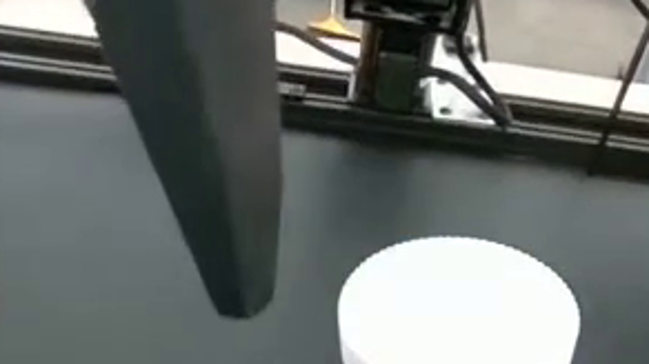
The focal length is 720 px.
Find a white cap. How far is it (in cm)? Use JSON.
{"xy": [461, 320], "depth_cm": 8.1}
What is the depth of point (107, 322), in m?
0.361
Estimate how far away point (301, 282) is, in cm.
40.5
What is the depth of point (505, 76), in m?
0.647
